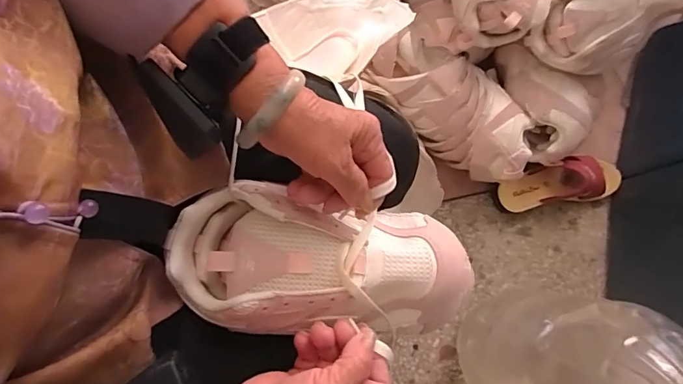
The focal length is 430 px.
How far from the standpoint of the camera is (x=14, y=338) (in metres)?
0.202

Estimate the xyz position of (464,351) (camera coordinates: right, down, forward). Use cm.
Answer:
(20.3, 26.4, 75.2)

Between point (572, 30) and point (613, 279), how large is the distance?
0.457m

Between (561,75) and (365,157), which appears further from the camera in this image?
(561,75)

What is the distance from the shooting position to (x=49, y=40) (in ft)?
0.729

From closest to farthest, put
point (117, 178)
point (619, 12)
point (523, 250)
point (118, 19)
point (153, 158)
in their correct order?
1. point (118, 19)
2. point (117, 178)
3. point (153, 158)
4. point (619, 12)
5. point (523, 250)

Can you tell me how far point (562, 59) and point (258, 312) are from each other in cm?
61.5

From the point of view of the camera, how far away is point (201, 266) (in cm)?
36.7

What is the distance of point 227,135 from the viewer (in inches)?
13.69

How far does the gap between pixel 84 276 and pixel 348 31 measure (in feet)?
1.335

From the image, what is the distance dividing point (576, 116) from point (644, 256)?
10.53 inches

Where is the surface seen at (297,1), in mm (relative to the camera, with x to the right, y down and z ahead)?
(-57, -244, 540)

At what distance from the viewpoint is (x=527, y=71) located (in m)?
0.743

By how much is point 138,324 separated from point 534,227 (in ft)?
2.307

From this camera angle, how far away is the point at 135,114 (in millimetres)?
325

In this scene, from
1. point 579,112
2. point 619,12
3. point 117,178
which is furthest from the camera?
point 579,112

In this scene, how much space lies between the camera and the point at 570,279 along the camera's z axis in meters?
0.810

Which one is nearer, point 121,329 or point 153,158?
point 121,329

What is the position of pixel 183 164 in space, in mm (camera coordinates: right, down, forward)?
(-130, -23, 350)

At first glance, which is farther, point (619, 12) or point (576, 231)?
point (576, 231)

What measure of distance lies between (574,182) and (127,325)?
76.3 cm

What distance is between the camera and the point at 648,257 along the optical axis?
2.461 feet

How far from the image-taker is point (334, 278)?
341 millimetres
